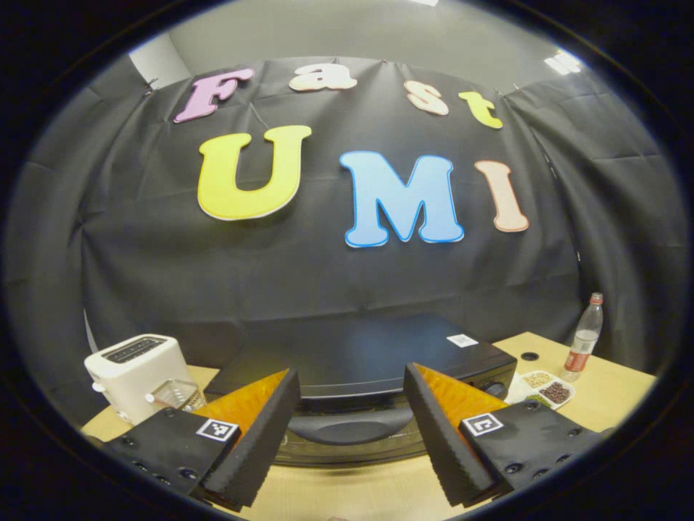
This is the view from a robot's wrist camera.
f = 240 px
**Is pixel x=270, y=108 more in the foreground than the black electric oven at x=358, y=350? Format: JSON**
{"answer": false}

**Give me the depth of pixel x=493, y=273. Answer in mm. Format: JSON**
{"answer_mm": 627}

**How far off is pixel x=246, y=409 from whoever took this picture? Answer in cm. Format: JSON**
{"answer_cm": 8.3}

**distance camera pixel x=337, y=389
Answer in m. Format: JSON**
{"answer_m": 0.187}

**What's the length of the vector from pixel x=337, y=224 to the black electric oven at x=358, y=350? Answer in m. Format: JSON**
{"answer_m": 0.389}

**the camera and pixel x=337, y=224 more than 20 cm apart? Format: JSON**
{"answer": true}

